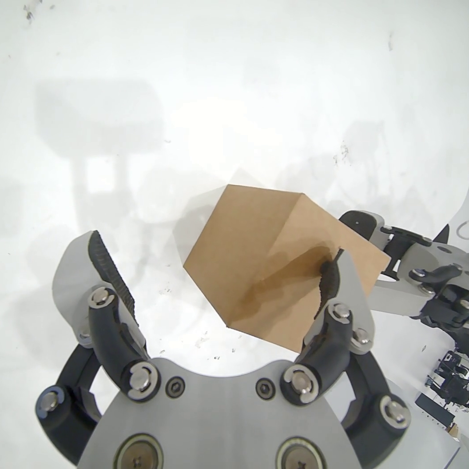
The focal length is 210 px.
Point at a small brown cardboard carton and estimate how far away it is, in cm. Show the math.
Position in the image: (262, 248)
Edges: (233, 328), (320, 208)
Apparent size = √((320 - 233)² + (328 - 208)²) = 148 px
Real size ≈ 8.1 cm
Distance = focal length · real size / apparent size = 210 · 8.1 / 148 = 11.5 cm
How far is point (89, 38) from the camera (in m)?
0.11
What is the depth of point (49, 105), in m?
0.11
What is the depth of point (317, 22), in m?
0.17
